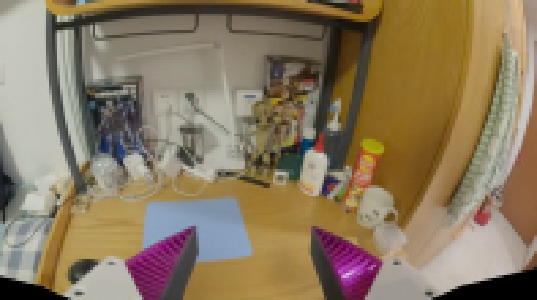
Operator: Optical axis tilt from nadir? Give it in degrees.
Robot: 59
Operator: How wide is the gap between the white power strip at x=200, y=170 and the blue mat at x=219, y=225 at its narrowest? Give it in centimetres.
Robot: 7.5
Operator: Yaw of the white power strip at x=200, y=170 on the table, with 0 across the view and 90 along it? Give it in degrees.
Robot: 22
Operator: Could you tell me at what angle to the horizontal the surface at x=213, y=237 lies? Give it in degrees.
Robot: 0
